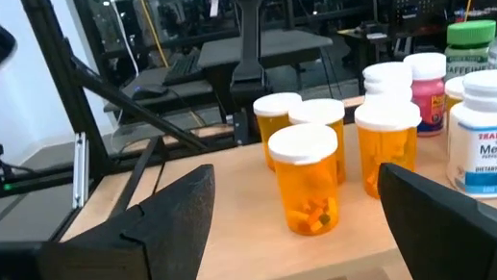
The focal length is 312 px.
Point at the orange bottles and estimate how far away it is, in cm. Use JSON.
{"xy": [307, 180], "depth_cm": 19.5}
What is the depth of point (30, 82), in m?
2.81
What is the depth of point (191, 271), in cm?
8.2
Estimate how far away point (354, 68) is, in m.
3.36
